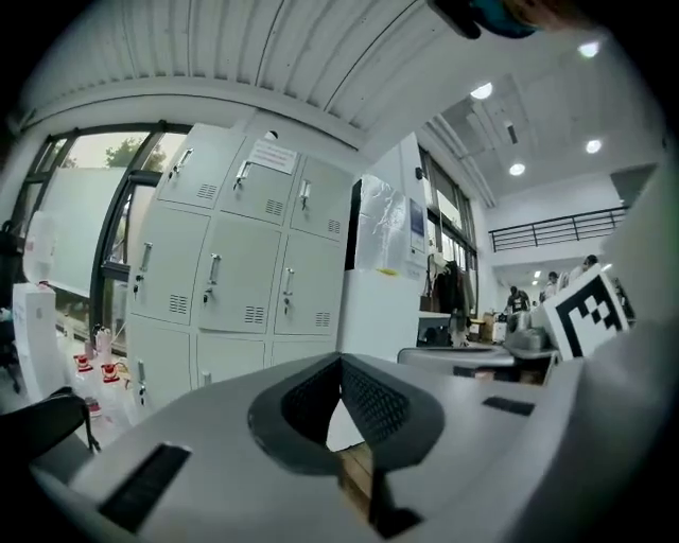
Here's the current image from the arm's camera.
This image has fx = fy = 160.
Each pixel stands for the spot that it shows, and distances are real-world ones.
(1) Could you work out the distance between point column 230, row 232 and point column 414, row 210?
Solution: 209 centimetres
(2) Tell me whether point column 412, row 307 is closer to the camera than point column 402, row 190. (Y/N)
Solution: Y
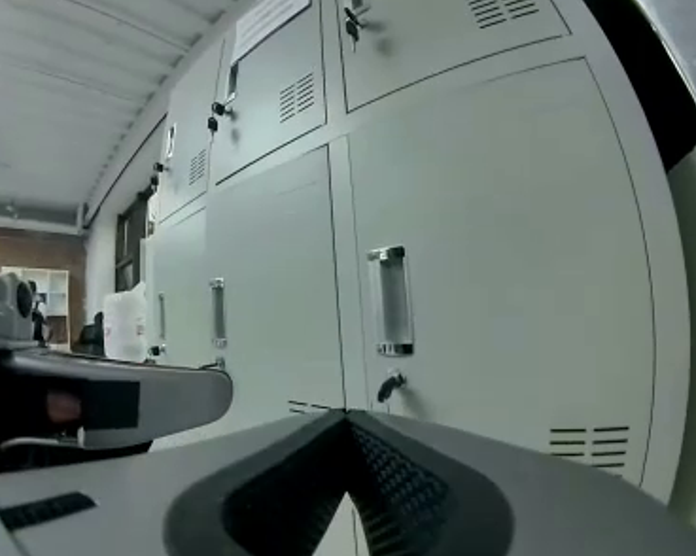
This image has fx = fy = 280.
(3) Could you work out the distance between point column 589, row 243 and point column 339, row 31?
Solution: 43 centimetres
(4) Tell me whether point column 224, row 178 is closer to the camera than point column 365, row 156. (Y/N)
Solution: N
